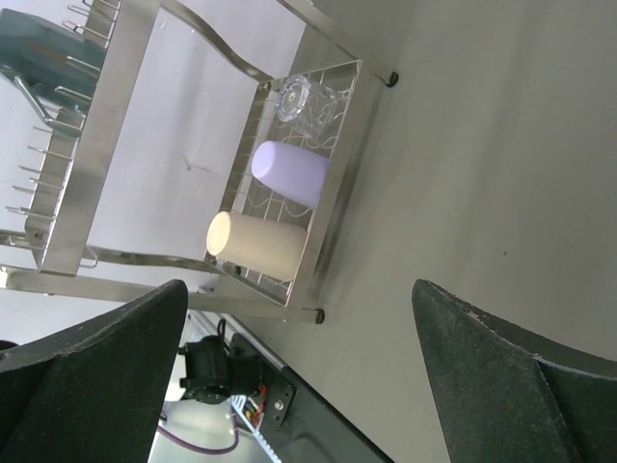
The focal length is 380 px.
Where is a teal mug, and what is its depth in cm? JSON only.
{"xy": [48, 60], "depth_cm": 37.0}
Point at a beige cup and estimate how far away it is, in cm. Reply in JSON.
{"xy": [266, 246], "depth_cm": 50.5}
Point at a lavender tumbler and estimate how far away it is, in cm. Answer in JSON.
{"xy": [290, 169], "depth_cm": 49.9}
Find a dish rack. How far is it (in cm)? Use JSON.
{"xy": [78, 153], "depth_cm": 34.0}
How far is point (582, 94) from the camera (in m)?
0.38
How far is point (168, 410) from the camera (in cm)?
84.9
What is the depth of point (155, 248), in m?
0.81
